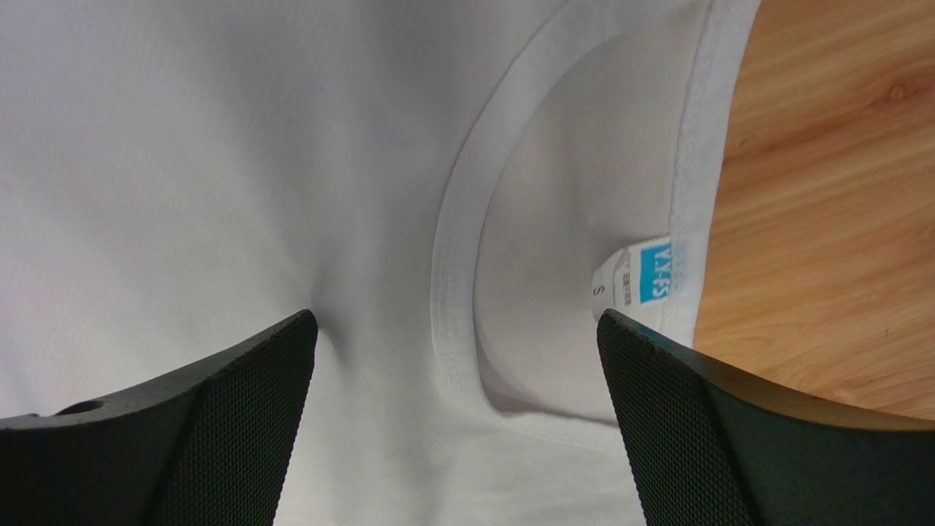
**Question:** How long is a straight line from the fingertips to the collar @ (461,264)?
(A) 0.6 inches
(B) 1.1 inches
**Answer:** A

